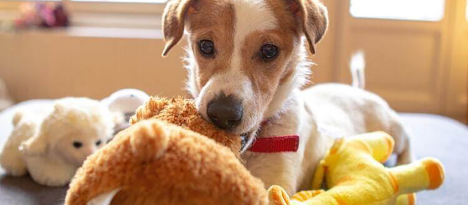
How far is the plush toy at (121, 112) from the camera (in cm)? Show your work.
Edge pixels: (148, 94), (113, 133)
Physical span ≈ 5.1 cm
Apparent span = √((148 − 113)² + (133 − 94)²) = 52 px
Focal length ≈ 640 px
Distance from the camera = focal length × physical span / apparent span = 640 × 5.1 / 52 = 62.8 cm
